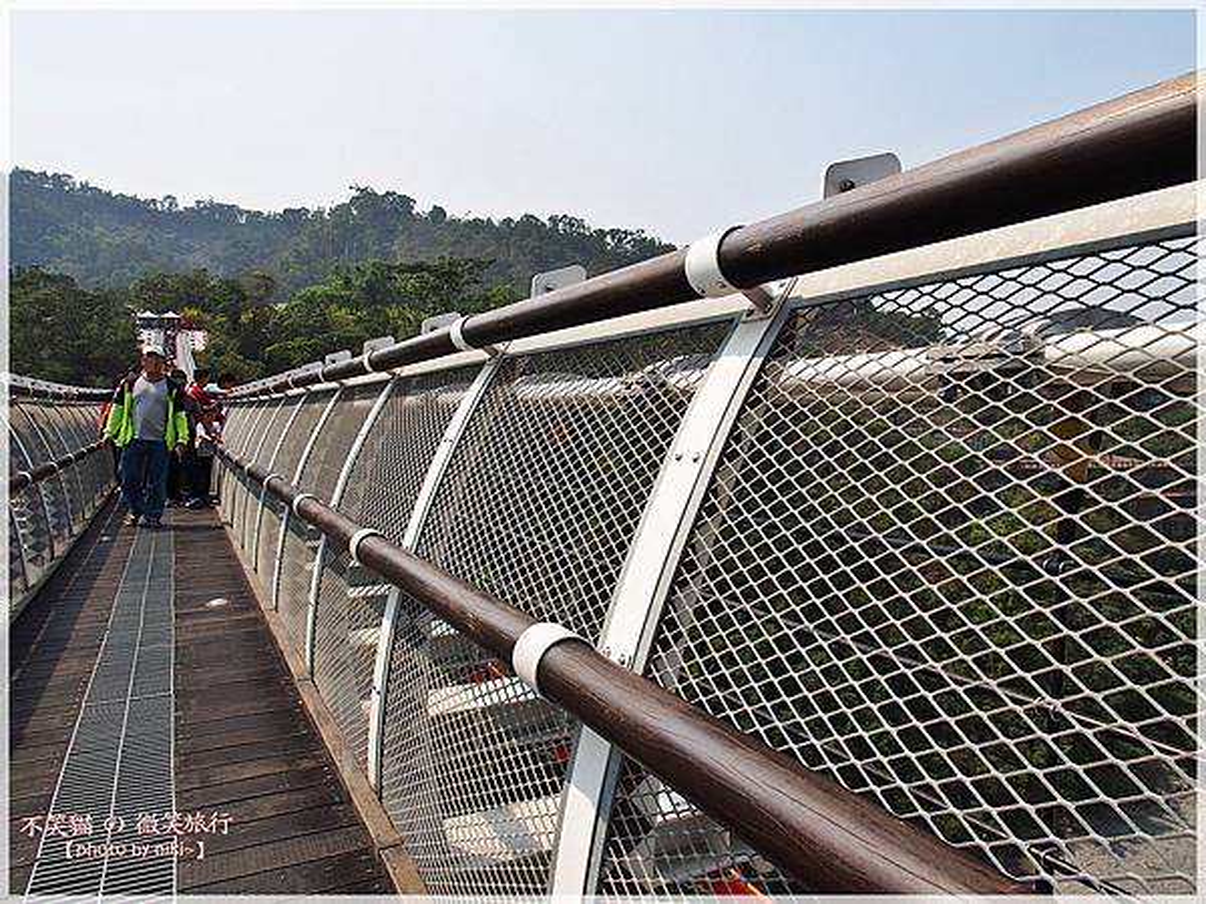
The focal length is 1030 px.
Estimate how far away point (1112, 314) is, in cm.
136.9
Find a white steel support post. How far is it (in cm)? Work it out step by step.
Pixel: (654, 585)
Edges: (551, 892), (780, 290)
Span in pixels = √((780 − 551)² + (892 − 290)²) = 644 px
Actual span ≈ 115.8 cm
Distance = focal length × actual span / span in pixels = 1030 × 115.8 / 644 = 185.2 cm
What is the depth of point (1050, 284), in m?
1.440
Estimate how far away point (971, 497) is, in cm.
148.5
